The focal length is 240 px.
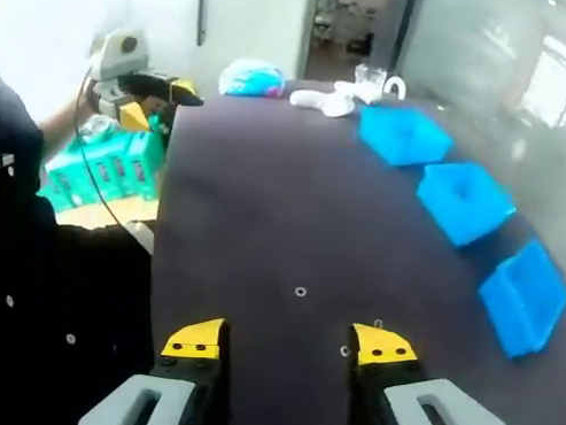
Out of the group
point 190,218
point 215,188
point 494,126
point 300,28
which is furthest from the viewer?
point 300,28

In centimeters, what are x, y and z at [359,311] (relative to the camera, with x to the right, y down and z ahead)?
(7.1, 9.3, 20.6)

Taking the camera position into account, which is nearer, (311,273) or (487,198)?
(311,273)

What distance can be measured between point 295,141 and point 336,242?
0.20 m

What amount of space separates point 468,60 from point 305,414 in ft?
2.62

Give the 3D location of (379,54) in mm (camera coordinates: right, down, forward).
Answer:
(346, -580, 704)

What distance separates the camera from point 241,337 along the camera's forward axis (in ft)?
0.60

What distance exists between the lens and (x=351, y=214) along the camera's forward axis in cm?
29.0

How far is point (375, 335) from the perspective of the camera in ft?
0.28

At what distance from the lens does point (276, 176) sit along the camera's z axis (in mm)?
324

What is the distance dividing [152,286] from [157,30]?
1.78 meters

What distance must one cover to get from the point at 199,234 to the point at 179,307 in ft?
0.27

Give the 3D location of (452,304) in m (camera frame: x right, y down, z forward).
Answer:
(0.190, 0.105, 0.211)

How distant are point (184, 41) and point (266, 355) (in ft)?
5.91

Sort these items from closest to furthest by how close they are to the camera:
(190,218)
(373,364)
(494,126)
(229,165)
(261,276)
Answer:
1. (373,364)
2. (261,276)
3. (190,218)
4. (229,165)
5. (494,126)

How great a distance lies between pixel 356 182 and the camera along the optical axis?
0.34 m

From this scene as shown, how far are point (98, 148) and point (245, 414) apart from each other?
55.99 inches

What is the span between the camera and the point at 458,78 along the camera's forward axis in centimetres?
47.6

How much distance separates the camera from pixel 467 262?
0.828 feet

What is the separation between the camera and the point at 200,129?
0.39 meters

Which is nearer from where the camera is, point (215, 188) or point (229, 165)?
point (215, 188)

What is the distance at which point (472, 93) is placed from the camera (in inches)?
17.69

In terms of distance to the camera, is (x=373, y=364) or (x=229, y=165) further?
(x=229, y=165)
